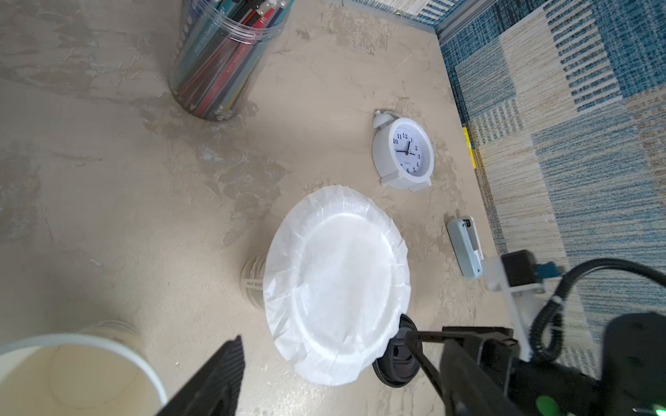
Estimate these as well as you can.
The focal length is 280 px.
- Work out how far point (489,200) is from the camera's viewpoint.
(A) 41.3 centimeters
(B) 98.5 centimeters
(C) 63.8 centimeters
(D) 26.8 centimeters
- C
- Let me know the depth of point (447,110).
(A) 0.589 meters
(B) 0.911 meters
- A
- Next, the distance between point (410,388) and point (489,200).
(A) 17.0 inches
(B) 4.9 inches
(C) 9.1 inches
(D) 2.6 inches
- A
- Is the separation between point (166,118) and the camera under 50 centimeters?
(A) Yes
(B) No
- A
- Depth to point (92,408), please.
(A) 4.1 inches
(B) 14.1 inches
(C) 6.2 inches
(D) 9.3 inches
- D
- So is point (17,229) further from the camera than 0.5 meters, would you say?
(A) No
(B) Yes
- A
